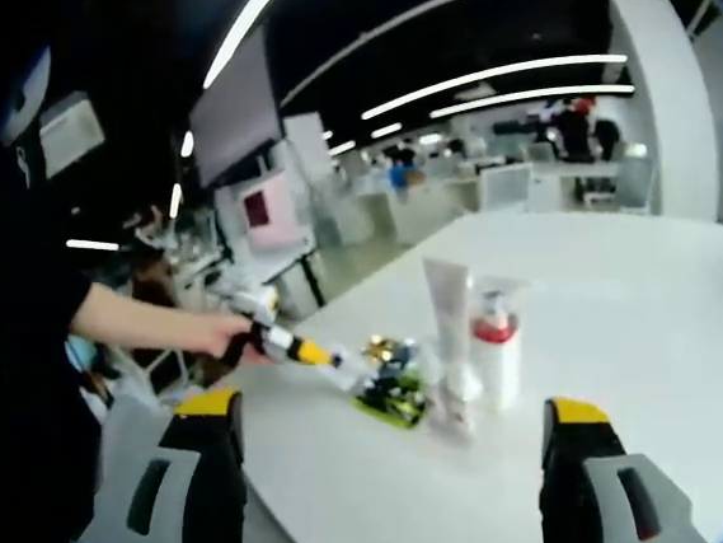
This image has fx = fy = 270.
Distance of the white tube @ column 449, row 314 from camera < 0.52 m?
yes
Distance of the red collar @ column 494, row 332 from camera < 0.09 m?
no
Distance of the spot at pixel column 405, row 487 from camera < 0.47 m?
yes
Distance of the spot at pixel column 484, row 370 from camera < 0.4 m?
yes
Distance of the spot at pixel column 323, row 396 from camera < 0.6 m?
yes
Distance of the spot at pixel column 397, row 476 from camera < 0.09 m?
no
